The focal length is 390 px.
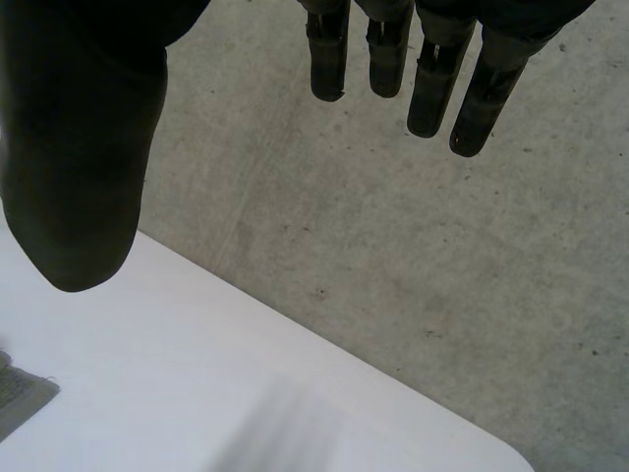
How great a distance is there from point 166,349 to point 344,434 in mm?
253

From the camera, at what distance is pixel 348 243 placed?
691mm

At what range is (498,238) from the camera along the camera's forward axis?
0.625 meters

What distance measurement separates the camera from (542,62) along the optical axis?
574 mm

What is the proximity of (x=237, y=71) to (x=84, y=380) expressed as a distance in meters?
0.550

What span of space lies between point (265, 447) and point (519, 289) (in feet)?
1.517

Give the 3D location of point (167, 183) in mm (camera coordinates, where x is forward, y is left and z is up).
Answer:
(769, 285, 98)

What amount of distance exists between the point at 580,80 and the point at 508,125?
112 mm

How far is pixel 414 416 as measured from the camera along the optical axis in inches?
23.86

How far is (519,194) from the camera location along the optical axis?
1.996ft

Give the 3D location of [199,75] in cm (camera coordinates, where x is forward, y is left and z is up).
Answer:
(72.3, 21.0, 29.5)

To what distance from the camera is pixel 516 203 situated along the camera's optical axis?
24.04 inches

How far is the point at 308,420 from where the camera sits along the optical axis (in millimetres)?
488

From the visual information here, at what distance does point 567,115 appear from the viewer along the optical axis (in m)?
0.576

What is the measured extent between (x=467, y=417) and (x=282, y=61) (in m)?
0.705

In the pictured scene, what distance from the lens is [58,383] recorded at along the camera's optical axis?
0.380 meters

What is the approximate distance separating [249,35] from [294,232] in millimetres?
362

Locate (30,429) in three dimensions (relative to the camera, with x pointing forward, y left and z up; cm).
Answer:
(32.7, 23.9, -16.7)

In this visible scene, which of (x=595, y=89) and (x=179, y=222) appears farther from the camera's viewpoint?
(x=179, y=222)

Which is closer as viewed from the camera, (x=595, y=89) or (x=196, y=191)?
(x=595, y=89)
